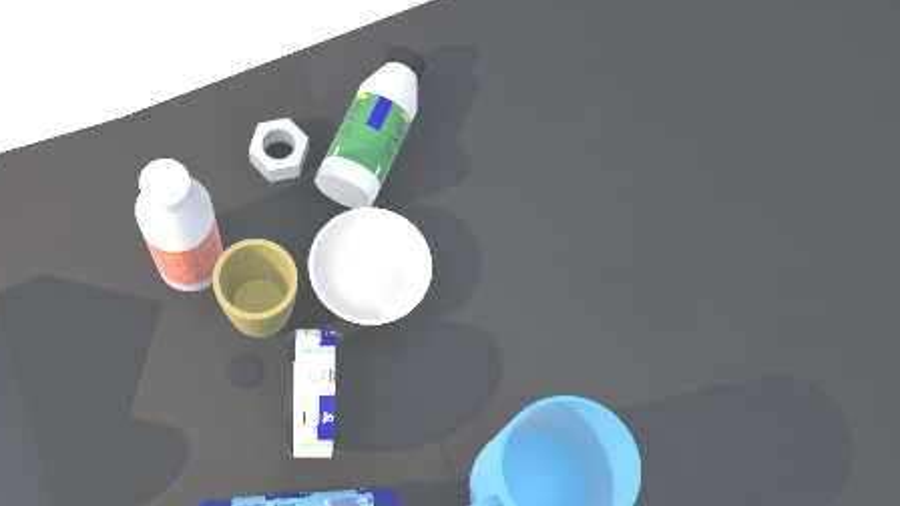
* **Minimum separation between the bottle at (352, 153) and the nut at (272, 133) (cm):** 1.6
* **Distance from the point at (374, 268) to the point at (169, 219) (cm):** 17.4
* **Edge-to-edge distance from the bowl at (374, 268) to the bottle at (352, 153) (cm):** 0.5
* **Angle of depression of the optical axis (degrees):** 68
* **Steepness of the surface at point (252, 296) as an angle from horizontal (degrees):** 1
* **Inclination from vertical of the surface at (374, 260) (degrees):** 89
